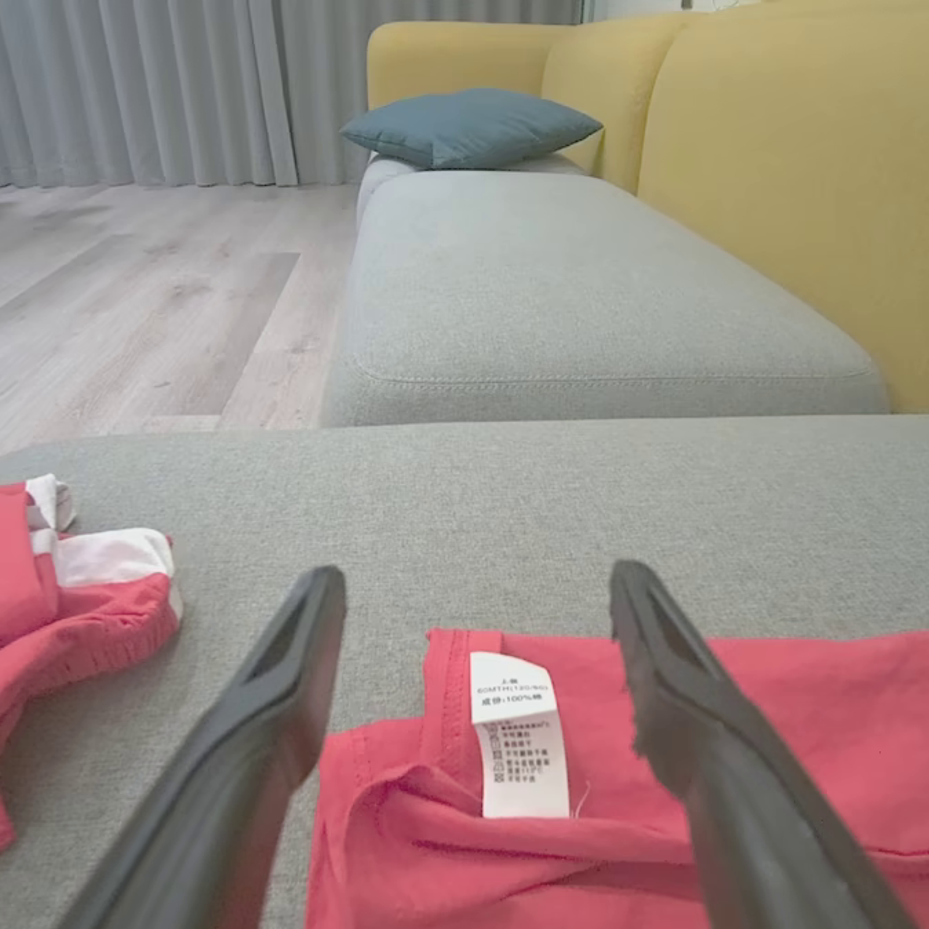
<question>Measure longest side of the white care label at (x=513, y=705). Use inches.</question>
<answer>Approximately 1.9 inches</answer>
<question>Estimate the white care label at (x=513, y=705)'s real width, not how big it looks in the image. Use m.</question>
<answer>Approximately 0.025 metres</answer>
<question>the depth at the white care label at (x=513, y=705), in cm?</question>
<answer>Approximately 20.0 centimetres</answer>
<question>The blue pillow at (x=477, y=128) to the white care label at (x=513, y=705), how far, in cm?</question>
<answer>Approximately 163.4 centimetres</answer>
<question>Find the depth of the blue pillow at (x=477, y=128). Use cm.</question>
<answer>Approximately 152.1 centimetres</answer>
